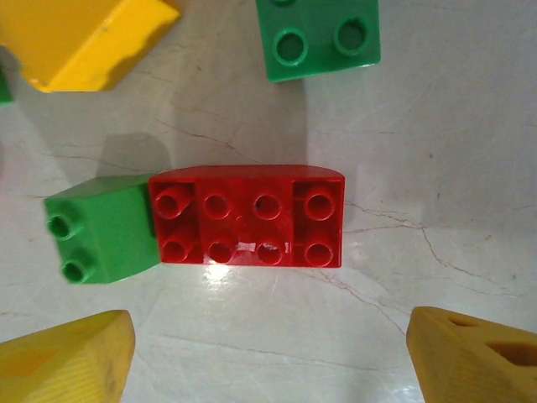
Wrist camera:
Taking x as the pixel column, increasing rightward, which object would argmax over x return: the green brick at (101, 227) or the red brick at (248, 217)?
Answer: The red brick
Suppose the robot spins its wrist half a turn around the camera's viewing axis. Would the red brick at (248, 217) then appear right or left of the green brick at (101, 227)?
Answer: Left
